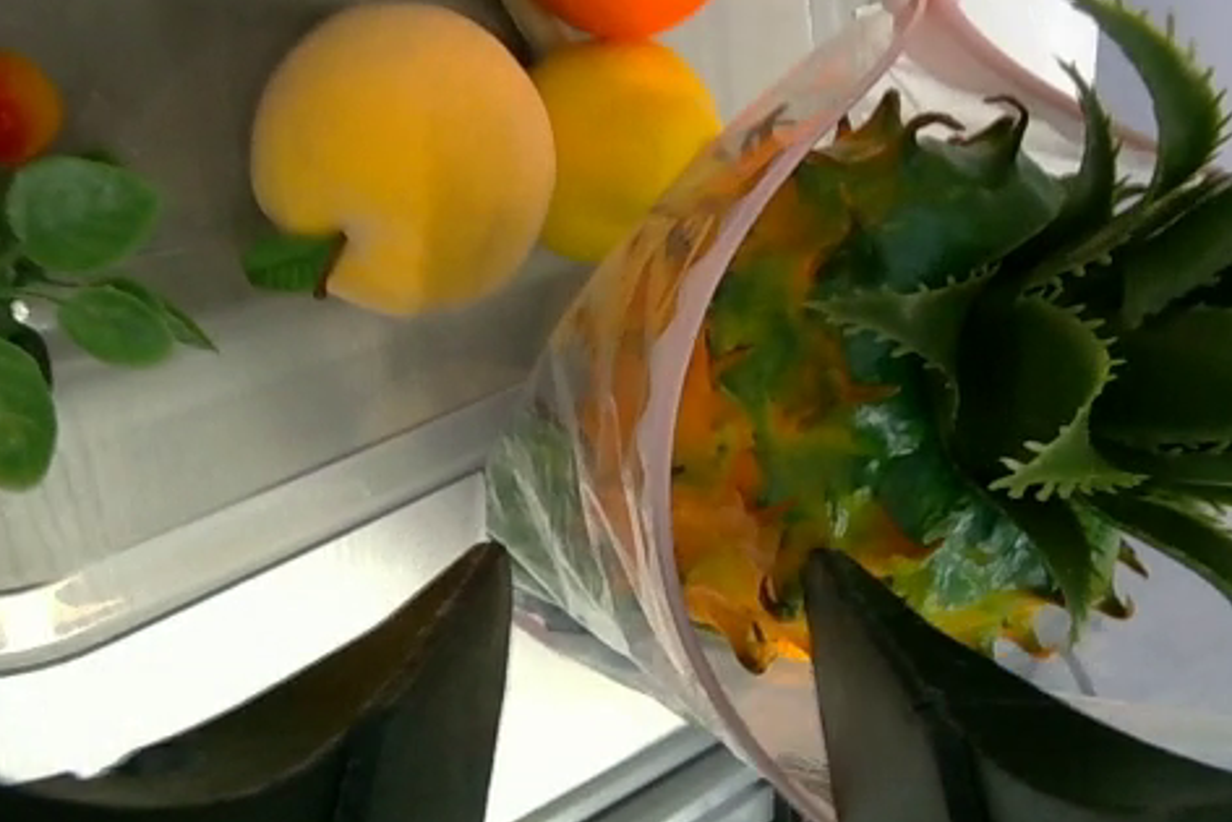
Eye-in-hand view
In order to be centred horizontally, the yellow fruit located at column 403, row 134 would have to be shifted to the right.
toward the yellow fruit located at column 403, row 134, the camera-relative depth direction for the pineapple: farther
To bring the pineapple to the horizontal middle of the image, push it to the left.
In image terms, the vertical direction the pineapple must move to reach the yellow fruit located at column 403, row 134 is up.
